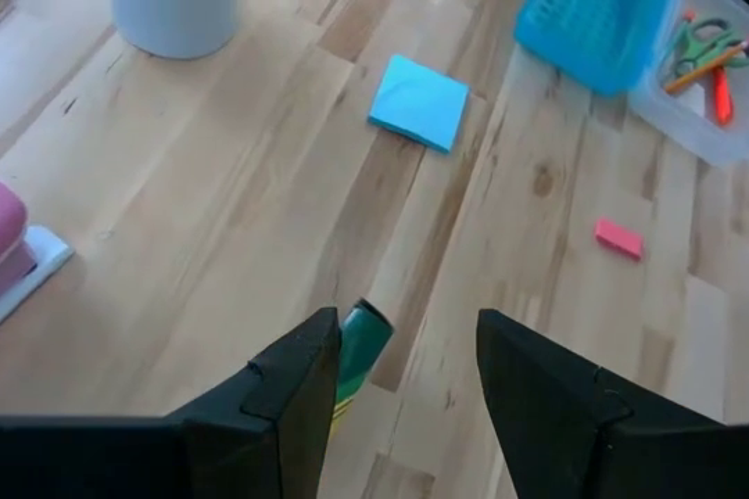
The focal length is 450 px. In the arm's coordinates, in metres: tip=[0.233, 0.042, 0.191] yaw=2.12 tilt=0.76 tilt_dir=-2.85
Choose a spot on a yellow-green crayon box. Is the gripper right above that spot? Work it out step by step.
Yellow-green crayon box: pixel (354, 345)
Where the gripper would land: (319, 396)
Offset right in the image ≈ 0.009 m
Offset up in the image ≈ 0.021 m
Image right, in the arm's axes = (cos(yaw), sin(yaw)) = (cos(2.12), sin(2.12)) = (-0.522, 0.853)
Image up, in the arm's axes = (-sin(yaw), cos(yaw)) = (-0.853, -0.522)
Move = offset right * image right + offset up * image up = 0.009 * (-0.522, 0.853) + 0.021 * (-0.853, -0.522) = (-0.023, -0.003) m
New position = tip + move = (0.233, 0.042) + (-0.023, -0.003) = (0.210, 0.039) m
Length of the move = sqrt((-0.023)^2 + (-0.003)^2) = 0.023 m
Lined up (within 0.02 m)? 0.023 >= 0.02, so no
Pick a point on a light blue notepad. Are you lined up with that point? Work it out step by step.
Light blue notepad: pixel (419, 101)
Where the gripper would land: (319, 396)
Offset right in the image ≈ 0.077 m
Offset up in the image ≈ 0.249 m
Image right, in the arm's axes = (cos(yaw), sin(yaw)) = (cos(2.12), sin(2.12)) = (-0.522, 0.853)
Image up, in the arm's axes = (-sin(yaw), cos(yaw)) = (-0.853, -0.522)
Move = offset right * image right + offset up * image up = 0.077 * (-0.522, 0.853) + 0.249 * (-0.853, -0.522) = (-0.253, -0.064) m
New position = tip + move = (0.233, 0.042) + (-0.253, -0.064) = (-0.020, -0.022) m
Length of the move = sqrt((-0.253)^2 + (-0.064)^2) = 0.261 m
Lined up (within 0.02 m)? 0.261 >= 0.02, so no
